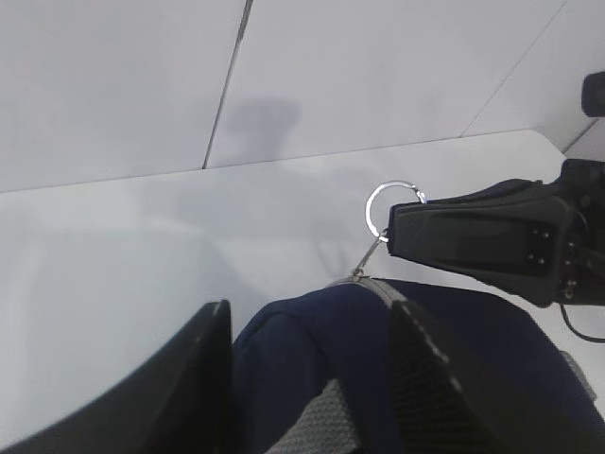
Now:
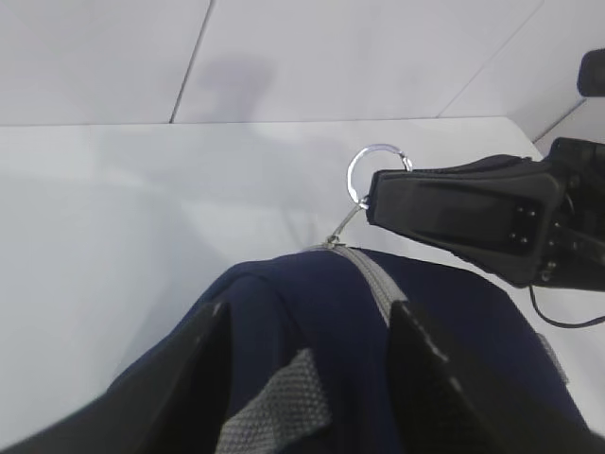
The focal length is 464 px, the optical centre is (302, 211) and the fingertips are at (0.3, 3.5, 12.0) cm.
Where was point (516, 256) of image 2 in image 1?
[535, 277]
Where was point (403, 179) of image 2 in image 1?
[418, 211]
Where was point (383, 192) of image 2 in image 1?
[400, 225]
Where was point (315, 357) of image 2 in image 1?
[343, 386]
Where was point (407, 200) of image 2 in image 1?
[424, 232]
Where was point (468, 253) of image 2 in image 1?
[489, 277]
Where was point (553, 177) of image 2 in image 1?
[562, 200]
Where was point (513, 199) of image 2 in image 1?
[526, 222]
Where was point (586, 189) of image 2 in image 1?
[596, 209]
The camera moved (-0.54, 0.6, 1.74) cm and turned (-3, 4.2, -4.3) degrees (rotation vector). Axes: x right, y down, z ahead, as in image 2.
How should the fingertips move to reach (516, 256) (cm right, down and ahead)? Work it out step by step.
In image 1: (535, 277)
Lens distortion: small
Without the rotation = (535, 277) rotated by (3, -4.2, 4.3) degrees = (488, 266)
Disparity in x = 488 - 516 = -28 px
Pixels from centre = 488 - 302 = 186 px
Depth = (focal length * move right - pixels from centre * move ahead) / disparity = (464 * (-0.54) - 186 * 1.74) / (-28) = (-250.56 - 323.64) / (-28) = -574.2 / (-28) = 20.5 cm
Right of the camera = (x - centre x) * depth / focal length = (516 - 302) * 20.5 / 464 = 9.5 cm
Down from the camera = (y - centre y) * depth / focal length = (256 - 211) * 20.5 / 464 = 2.0 cm
Offset = (right, down, depth) - fingertips = (9.5, 2.0, 20.5) - (0.3, 3.5, 12.0) = (9.2, -1.5, 8.5) cm
If I closed now, would that point be between the fingertips? no
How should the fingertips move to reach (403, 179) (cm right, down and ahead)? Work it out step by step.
In image 1: (418, 211)
Lens distortion: small
Without the rotation = (418, 211) rotated by (3, -4.2, 4.3) degrees = (383, 194)
Disparity in x = 383 - 403 = -20 px
Pixels from centre = 383 - 302 = 81 px
Depth = (focal length * move right - pixels from centre * move ahead) / disparity = (464 * (-0.54) - 81 * 1.74) / (-20) = (-250.56 - 140.94) / (-20) = -391.5 / (-20) = 19.6 cm
Right of the camera = (x - centre x) * depth / focal length = (403 - 302) * 19.6 / 464 = 4.3 cm
Down from the camera = (y - centre y) * depth / focal length = (179 - 211) * 19.6 / 464 = -1.4 cm
Offset = (right, down, depth) - fingertips = (4.3, -1.4, 19.6) - (0.3, 3.5, 12.0) = (4.0, -4.9, 7.6) cm
If I closed now, would that point be between the fingertips? no
